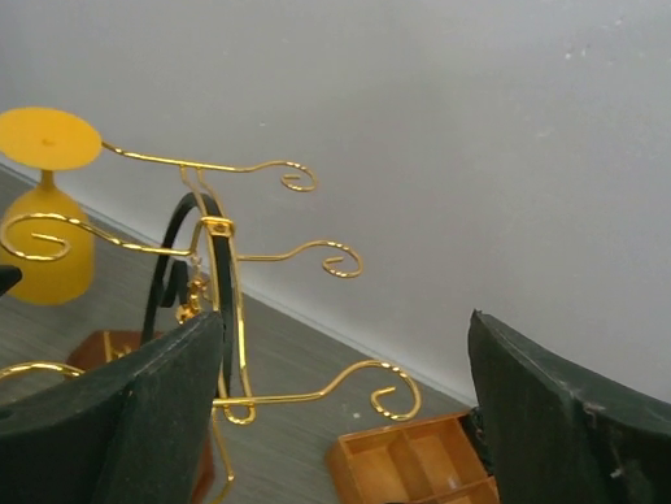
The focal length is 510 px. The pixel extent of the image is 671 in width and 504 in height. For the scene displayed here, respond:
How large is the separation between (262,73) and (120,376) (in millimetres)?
534

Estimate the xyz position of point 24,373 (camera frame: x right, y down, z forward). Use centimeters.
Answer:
(-31.5, 12.3, 51.9)

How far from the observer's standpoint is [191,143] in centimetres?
64.9

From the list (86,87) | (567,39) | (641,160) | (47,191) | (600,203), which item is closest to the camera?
(47,191)

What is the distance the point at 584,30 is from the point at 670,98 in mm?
109

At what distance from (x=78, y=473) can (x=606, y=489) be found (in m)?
0.074

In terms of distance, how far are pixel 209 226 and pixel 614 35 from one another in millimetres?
415

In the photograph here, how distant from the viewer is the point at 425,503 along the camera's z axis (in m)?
0.540

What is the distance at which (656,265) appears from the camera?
582mm

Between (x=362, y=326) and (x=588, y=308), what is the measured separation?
0.304 meters

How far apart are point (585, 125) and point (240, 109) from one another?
0.384 m

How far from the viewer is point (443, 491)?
0.605 m

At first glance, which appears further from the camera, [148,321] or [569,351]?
[569,351]

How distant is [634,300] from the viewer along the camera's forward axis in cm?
61.2

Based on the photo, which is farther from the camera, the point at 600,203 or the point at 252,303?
the point at 252,303

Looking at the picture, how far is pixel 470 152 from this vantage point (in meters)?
0.567

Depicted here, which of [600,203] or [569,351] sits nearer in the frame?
[600,203]

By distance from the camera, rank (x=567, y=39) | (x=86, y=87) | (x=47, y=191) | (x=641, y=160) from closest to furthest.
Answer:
(x=47, y=191)
(x=567, y=39)
(x=641, y=160)
(x=86, y=87)

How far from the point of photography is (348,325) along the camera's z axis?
74.3 cm

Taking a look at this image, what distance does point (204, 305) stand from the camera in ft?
1.265

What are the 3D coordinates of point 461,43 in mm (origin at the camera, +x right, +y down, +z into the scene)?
(127, -210, 512)

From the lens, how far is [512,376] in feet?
0.352

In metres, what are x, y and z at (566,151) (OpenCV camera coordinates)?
(0.248, -0.108, 0.540)
